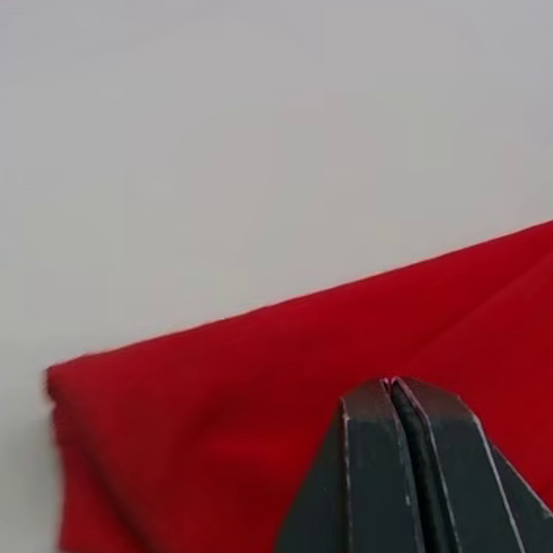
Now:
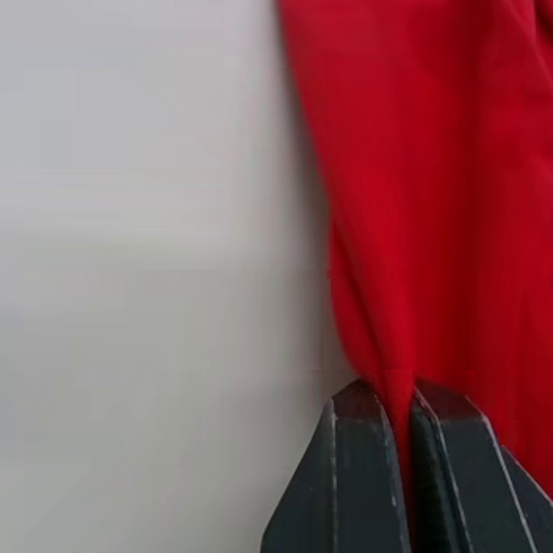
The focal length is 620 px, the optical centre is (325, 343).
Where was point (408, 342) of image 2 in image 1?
moved
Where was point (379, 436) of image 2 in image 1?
on the gripper
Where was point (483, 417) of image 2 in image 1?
on the gripper
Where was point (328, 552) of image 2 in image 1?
on the gripper
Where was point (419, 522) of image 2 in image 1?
on the gripper
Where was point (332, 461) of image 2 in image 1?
on the gripper
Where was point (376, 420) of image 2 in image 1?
on the gripper
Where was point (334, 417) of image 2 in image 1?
on the gripper
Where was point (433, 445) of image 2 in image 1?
on the gripper
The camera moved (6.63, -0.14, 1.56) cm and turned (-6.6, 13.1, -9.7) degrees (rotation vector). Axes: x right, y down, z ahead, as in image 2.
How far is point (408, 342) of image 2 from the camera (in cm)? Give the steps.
Same point in image 1: it moved, so can't triangulate
Depth by eye ≈ 9.5 cm
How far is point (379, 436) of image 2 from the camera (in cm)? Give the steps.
Same point in image 1: it moves with the camera, so can't triangulate
Depth by eye ≈ 7.2 cm
